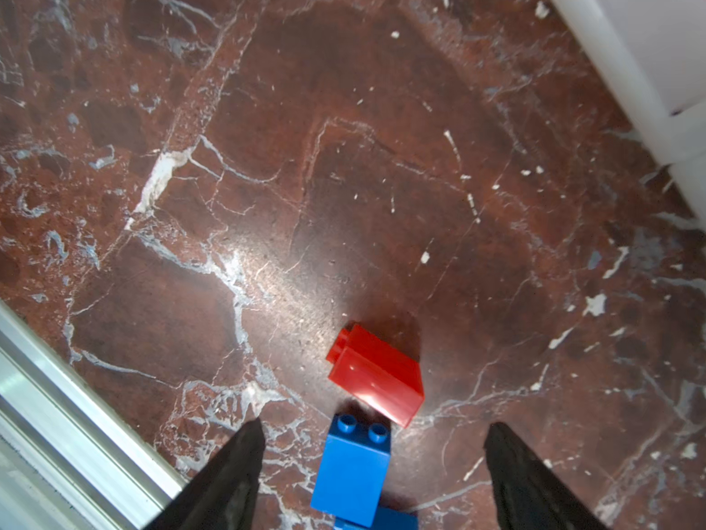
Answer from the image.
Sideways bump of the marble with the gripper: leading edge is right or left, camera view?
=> Left
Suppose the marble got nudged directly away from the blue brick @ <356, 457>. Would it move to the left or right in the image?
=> Left
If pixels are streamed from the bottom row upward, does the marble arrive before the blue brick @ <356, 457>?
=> No
